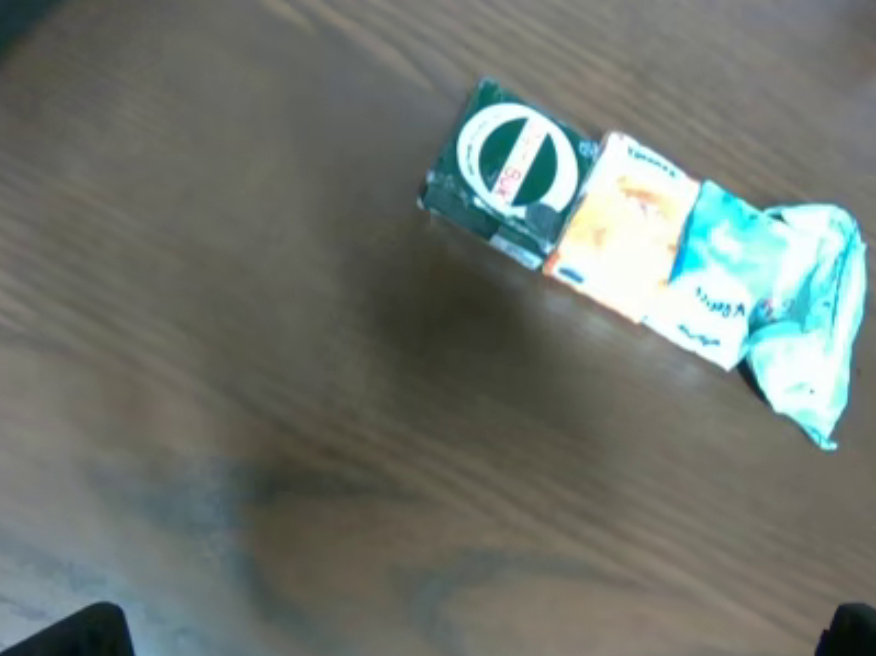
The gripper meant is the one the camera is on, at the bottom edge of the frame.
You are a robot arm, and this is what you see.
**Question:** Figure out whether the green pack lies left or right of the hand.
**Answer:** right

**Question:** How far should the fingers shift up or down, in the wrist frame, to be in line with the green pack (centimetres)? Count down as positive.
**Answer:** -2.2

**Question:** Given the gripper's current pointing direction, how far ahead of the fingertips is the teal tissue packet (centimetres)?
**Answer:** 23.6

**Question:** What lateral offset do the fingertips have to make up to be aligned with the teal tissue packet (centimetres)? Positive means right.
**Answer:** 13.1

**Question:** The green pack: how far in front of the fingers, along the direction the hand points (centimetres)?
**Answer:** 24.5

